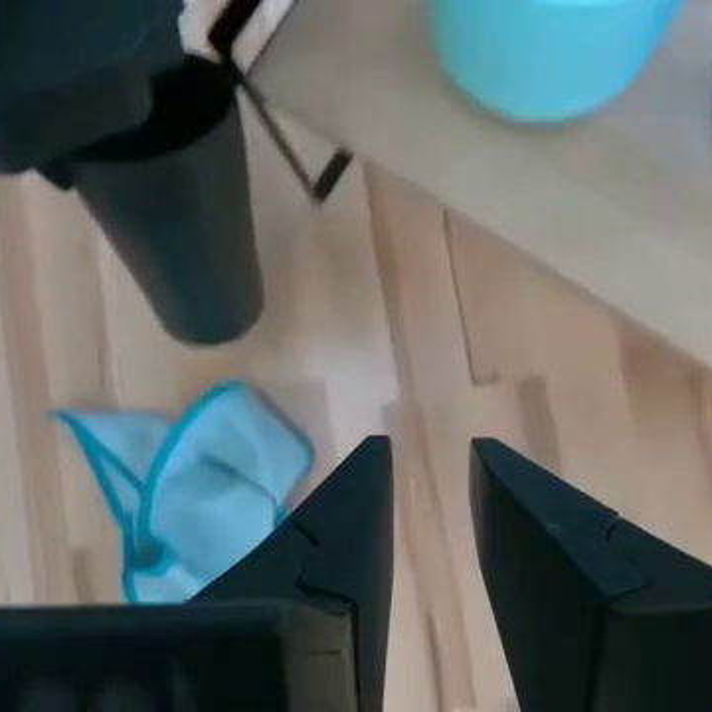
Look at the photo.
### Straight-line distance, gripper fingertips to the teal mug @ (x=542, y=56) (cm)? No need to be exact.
Roughly 14 cm.

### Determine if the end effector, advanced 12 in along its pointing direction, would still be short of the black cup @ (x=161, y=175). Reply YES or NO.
NO.

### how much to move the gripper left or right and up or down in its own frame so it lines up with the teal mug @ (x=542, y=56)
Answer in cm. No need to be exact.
4 cm right, 7 cm up.

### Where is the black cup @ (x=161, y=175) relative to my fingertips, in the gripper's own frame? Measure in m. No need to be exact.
0.10 m left, 0.03 m up, 0.16 m forward.

